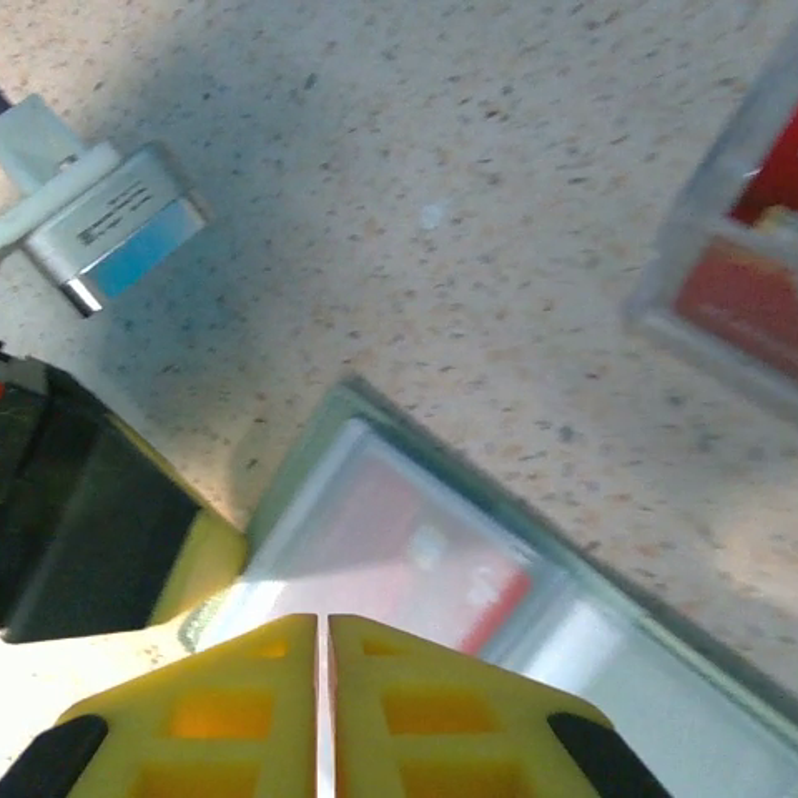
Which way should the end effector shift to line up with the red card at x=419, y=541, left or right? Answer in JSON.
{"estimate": "right"}
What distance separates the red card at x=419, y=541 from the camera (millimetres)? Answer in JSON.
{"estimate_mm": 175}
